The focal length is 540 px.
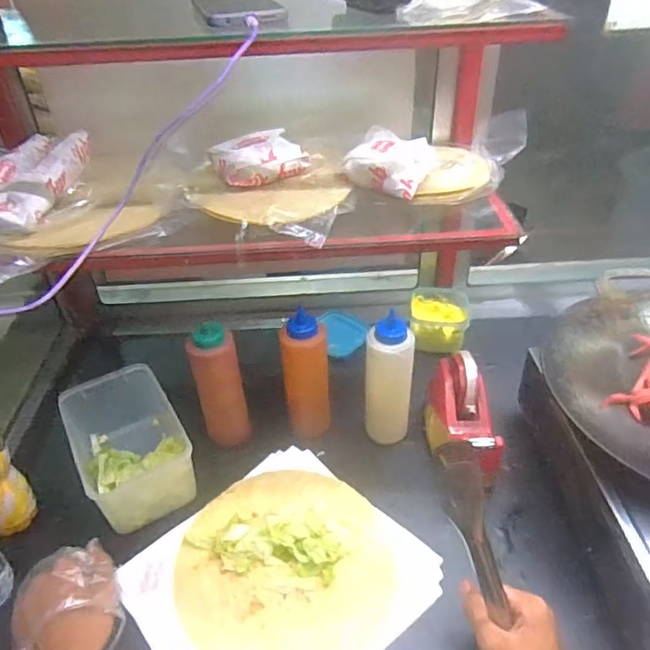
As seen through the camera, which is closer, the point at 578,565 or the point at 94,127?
the point at 578,565

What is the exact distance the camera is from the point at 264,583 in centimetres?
60.9

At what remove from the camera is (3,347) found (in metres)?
0.82

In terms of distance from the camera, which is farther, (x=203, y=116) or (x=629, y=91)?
(x=629, y=91)

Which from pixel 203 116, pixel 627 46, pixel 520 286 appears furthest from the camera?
pixel 627 46

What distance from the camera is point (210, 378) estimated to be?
696 millimetres

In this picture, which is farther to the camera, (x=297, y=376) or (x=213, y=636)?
(x=297, y=376)

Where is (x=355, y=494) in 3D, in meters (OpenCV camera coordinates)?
(0.039, 0.212, 0.677)

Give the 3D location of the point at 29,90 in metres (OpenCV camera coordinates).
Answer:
(-0.428, -0.340, 0.783)

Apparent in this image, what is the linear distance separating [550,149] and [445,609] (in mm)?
1399

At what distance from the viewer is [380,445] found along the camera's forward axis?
75.8 centimetres

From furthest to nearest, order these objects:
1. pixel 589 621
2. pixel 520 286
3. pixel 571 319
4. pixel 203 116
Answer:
pixel 520 286 → pixel 203 116 → pixel 571 319 → pixel 589 621

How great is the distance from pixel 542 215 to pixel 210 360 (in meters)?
1.33

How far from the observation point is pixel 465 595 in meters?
0.53

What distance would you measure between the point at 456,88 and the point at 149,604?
30.61 inches

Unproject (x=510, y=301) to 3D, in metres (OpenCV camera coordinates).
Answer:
(0.335, -0.042, 0.980)

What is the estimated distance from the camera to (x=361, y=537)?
63.2cm

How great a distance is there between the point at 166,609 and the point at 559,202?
1.51 metres

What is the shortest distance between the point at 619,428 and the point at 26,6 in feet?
2.98

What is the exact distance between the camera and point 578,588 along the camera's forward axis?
0.58 m

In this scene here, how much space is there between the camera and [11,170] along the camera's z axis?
0.72 metres

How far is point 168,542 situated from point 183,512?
49 mm

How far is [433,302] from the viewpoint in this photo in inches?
36.84
